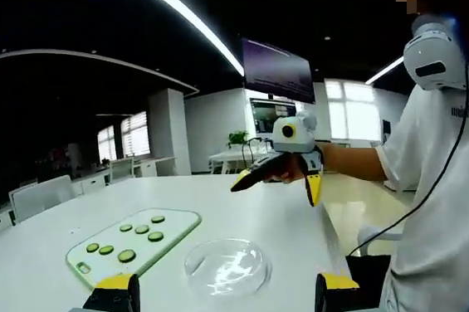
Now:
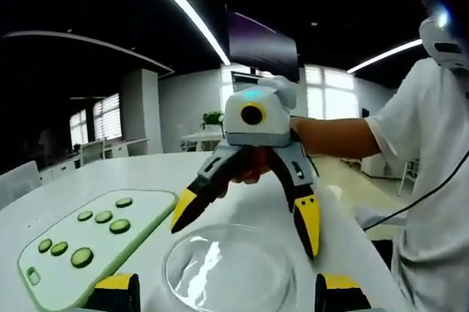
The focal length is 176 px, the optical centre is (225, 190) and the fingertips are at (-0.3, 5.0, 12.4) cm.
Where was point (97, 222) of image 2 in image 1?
[137, 233]
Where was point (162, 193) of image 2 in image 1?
[189, 213]
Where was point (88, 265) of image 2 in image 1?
[132, 260]
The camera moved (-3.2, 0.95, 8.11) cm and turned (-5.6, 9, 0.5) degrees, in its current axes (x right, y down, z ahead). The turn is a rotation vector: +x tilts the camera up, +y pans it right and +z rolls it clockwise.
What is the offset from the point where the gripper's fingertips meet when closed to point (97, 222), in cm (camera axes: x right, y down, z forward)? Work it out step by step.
In image 1: (137, 233)
Lens distortion: too large to triangulate
Estimated depth ~ 20.9 cm
Right of the camera ~ -19.3 cm
Down from the camera ~ 4.8 cm
Offset = (right, down, depth) - fingertips = (-19.3, 4.8, 20.9) - (-0.3, 5.0, 12.4) = (-19.0, -0.2, 8.5) cm
Would closing now pinch that exact spot? no
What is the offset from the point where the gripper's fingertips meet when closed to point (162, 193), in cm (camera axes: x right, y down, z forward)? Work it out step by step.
In image 1: (189, 213)
Lens distortion: small
With the camera's turn undone = (189, 213) rotated by (5.6, -9, -0.5) degrees = (160, 197)
Parallax in y = 197 - 193 = 4 px, too small to triangulate
Estimated depth ~ 30.9 cm
Right of the camera ~ -11.7 cm
Down from the camera ~ 0.6 cm
Offset = (right, down, depth) - fingertips = (-11.7, 0.6, 30.9) - (-0.3, 5.0, 12.4) = (-11.4, -4.4, 18.5) cm
Would closing now pinch that exact spot? no
